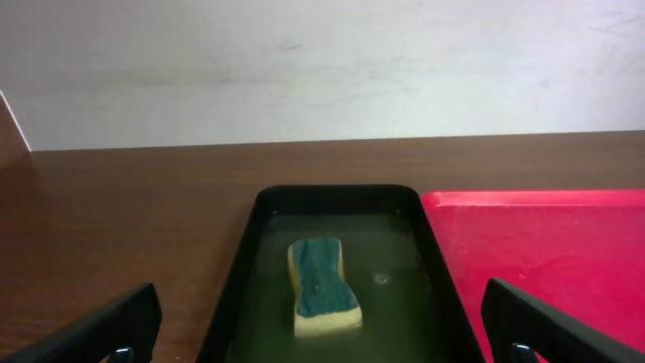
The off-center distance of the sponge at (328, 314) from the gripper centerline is 0.4 cm to the right.
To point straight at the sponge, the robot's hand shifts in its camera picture down.
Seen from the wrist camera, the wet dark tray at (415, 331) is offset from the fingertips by 7.6 cm to the right.
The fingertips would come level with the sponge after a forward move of 11.5 cm.
